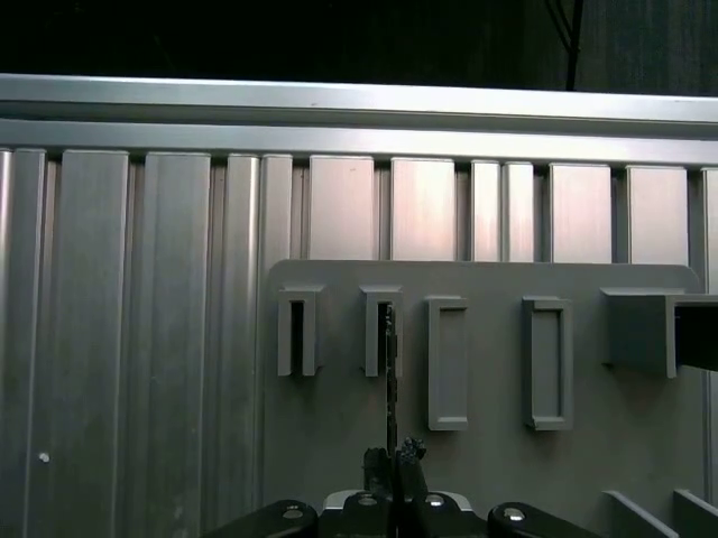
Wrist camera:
Please give distance of the spot at (585, 47) from the spot at (412, 161).
[1] 54 centimeters
[2] 238 centimeters
[3] 501 centimeters
[4] 113 centimeters
Answer: [4] 113 centimeters
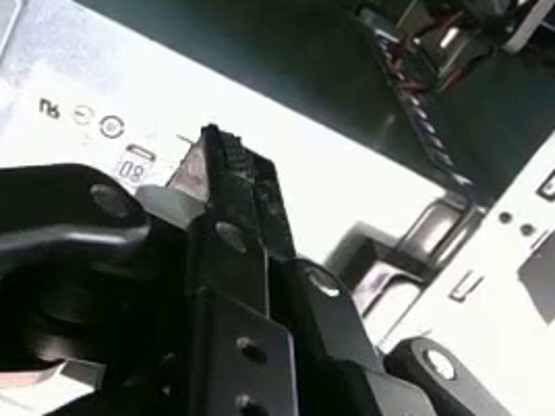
Please give distance of the spot at (141, 241) from the spot at (239, 23).
[1] 30 centimeters
[2] 17 centimeters
Answer: [2] 17 centimeters
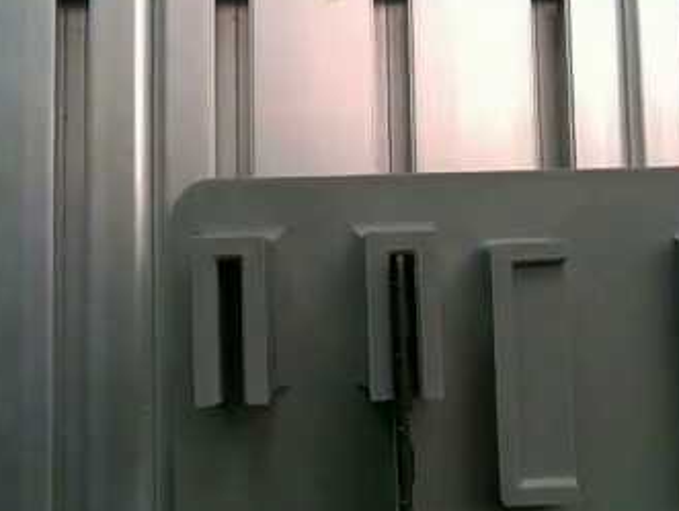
Please give distance of the spot at (204, 202) from the spot at (335, 333).
[1] 2 centimeters
[2] 4 centimeters
Answer: [2] 4 centimeters
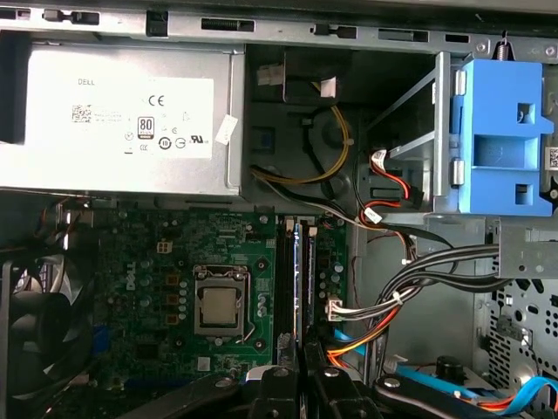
Please give distance of the spot at (45, 282) from the spot at (500, 19).
[1] 31 centimeters
[2] 52 centimeters
Answer: [1] 31 centimeters
